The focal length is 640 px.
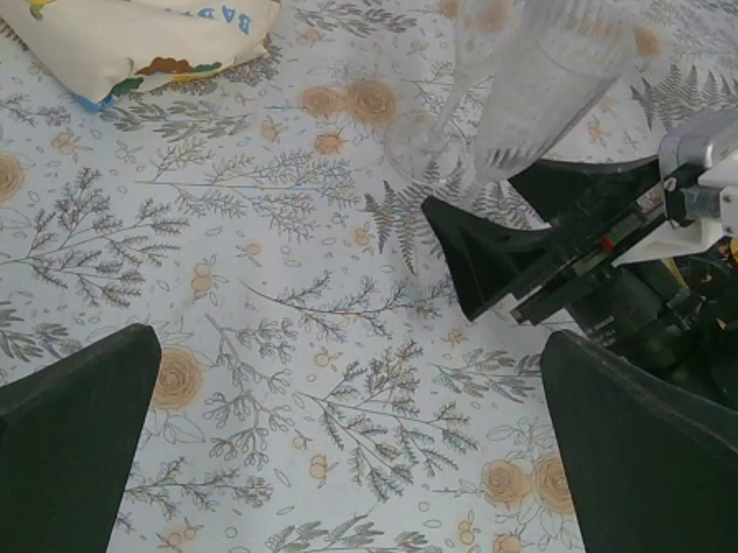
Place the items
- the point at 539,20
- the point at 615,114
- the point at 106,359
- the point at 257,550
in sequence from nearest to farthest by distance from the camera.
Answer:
the point at 106,359, the point at 539,20, the point at 257,550, the point at 615,114

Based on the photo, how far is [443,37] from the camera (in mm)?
554

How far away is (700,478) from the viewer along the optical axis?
0.08m

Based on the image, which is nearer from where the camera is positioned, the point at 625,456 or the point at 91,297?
the point at 625,456

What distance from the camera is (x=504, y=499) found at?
40.9cm

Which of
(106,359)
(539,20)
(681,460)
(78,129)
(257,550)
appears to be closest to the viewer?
(681,460)

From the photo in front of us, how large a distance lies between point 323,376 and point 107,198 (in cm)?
18.9

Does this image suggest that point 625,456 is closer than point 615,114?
Yes

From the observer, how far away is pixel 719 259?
0.50 meters

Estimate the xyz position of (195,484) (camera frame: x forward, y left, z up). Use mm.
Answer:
(373, 101, -121)

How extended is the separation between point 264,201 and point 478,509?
250 millimetres

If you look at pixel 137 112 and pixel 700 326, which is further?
pixel 137 112

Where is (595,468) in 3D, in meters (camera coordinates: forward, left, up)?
(0.121, -0.042, -0.036)

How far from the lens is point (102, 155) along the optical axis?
440 mm

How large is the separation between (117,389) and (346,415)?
29.1 centimetres

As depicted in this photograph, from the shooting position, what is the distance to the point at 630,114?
0.57 metres

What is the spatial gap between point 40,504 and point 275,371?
0.31m

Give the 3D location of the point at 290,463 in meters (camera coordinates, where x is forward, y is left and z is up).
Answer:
(0.389, 0.047, -0.113)

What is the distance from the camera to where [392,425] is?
412 millimetres

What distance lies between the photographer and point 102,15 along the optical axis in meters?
0.41

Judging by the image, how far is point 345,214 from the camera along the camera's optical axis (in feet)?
1.52

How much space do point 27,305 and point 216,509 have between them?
171 millimetres

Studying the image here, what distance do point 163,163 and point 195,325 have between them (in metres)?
0.12
